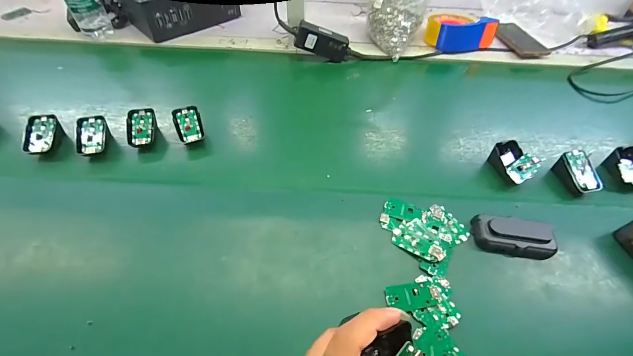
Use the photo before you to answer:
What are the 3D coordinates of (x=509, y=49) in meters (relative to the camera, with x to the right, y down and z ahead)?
(0.491, -0.328, 0.801)

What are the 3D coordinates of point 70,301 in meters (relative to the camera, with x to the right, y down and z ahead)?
(-0.293, 0.147, 0.375)

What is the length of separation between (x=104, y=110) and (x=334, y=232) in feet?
1.645

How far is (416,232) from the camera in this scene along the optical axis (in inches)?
17.30

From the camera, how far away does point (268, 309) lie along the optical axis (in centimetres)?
39.1

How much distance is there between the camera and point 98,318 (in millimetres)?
372

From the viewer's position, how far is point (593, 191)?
49.9 cm

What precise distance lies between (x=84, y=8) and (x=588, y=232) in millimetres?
1049

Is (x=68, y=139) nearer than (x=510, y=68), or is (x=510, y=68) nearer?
(x=68, y=139)

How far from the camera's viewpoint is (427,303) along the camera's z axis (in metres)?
0.387

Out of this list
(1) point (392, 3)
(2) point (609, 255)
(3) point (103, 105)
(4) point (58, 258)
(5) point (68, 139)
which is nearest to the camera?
(4) point (58, 258)

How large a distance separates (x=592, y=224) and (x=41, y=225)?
820 mm

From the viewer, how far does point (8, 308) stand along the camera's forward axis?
0.357 m

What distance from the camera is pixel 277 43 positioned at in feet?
2.497

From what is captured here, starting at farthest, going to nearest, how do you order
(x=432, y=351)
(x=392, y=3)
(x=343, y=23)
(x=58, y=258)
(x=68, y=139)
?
(x=343, y=23), (x=392, y=3), (x=68, y=139), (x=58, y=258), (x=432, y=351)

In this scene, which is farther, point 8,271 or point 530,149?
point 530,149

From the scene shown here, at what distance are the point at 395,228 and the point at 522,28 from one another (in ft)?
2.484

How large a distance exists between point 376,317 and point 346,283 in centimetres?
20.9

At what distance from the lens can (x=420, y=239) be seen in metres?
0.433

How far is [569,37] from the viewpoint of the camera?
2.707 feet

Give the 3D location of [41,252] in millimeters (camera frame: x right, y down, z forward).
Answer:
(-359, 97, 411)

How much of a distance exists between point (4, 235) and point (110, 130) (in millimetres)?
215
